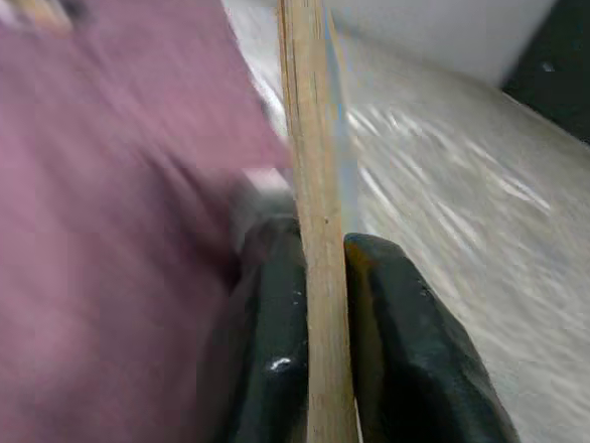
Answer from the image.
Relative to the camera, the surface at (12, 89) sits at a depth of 0.292 m.
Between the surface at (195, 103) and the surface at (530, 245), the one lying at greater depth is the surface at (530, 245).
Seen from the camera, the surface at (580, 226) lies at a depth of 0.569 m.
